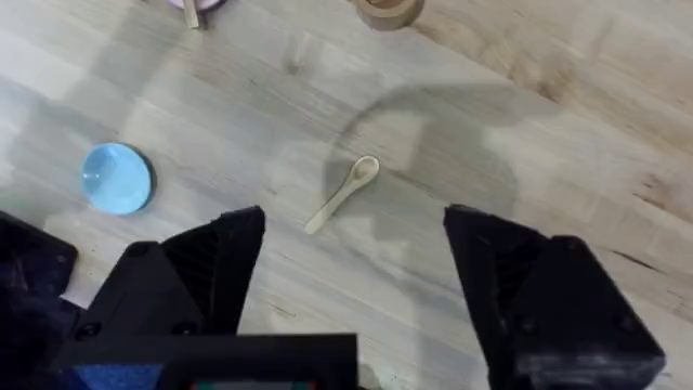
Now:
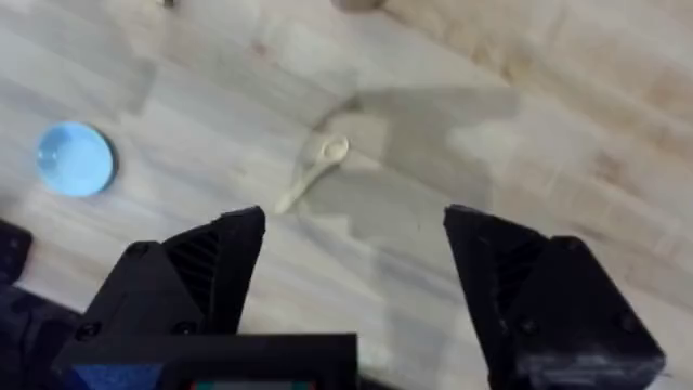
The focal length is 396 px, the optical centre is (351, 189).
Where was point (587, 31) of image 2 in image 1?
[634, 45]
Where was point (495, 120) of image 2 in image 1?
[533, 139]
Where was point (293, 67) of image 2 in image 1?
[325, 87]
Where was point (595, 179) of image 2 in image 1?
[643, 200]
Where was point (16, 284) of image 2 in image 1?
[63, 296]
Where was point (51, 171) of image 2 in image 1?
[95, 190]
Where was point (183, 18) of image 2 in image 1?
[218, 41]
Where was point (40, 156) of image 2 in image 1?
[85, 176]
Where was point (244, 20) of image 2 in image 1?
[276, 42]
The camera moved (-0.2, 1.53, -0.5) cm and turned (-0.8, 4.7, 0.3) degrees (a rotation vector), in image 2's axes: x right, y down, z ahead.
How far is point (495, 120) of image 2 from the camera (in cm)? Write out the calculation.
Match in image 1: (533, 139)
Lens distortion: small
Corrected for the turn = (533, 139) rotated by (0.8, -4.7, -0.3) degrees = (495, 134)
Shift in y = 134 − 120 = 14 px
Pixels from centre = 134 − 189 = -55 px
Depth = (focal length × move down − pixels from centre × move ahead) / shift = (396 × 1.53 − (-55) × (-0.5)) / 14 = (605.88 − 27.5) / 14 = 578.38 / 14 = 41.3 cm
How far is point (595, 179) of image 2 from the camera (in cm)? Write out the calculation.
Match in image 1: (643, 200)
Lens distortion: small
Corrected for the turn = (643, 200) rotated by (0.8, -4.7, -0.3) degrees = (596, 193)
Shift in y = 193 − 179 = 14 px
Pixels from centre = 193 − 189 = 4 px
Depth = (focal length × move down − pixels from centre × move ahead) / shift = (396 × 1.53 − 4 × (-0.5)) / 14 = (605.88 − (-2)) / 14 = 607.88 / 14 = 43.4 cm
